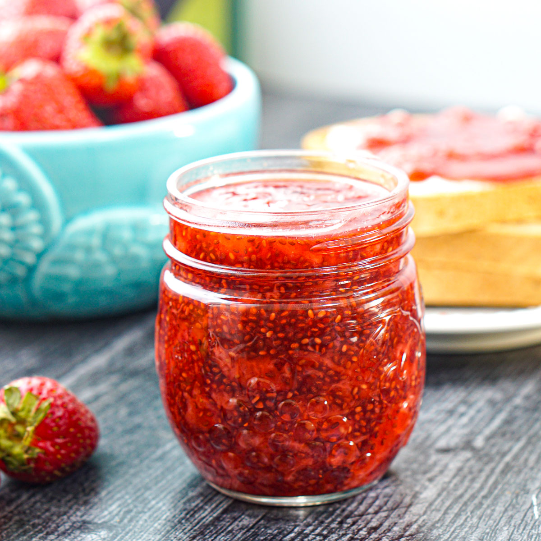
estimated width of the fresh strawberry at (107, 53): 3 cm.
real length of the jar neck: 6 cm.
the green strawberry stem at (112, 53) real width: 2 cm.
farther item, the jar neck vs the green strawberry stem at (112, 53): The green strawberry stem.
